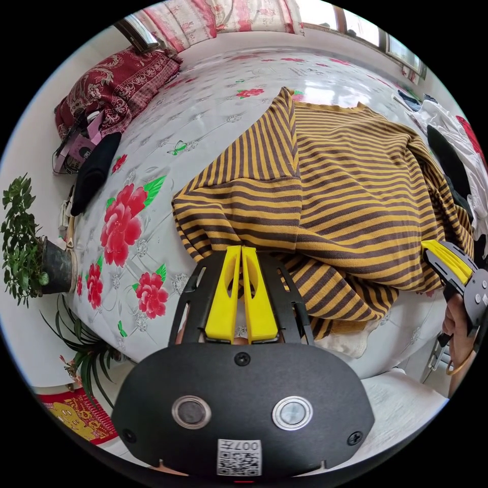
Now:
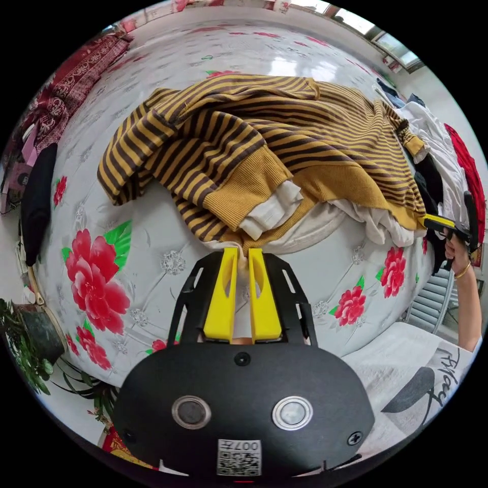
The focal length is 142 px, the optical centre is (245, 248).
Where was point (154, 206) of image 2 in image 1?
[183, 166]
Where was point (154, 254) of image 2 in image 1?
[172, 195]
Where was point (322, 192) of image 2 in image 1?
moved
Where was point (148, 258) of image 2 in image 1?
[167, 199]
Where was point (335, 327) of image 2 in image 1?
hidden
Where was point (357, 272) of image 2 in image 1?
hidden
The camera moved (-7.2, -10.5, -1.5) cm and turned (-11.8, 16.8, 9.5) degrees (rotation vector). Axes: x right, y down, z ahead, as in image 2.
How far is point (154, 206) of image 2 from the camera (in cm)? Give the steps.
Same point in image 1: (183, 166)
Lens distortion: too large to triangulate
Estimated depth ≈ 15.7 cm
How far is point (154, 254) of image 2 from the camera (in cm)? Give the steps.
Same point in image 1: (172, 195)
Lens distortion: too large to triangulate
Estimated depth ≈ 15.9 cm
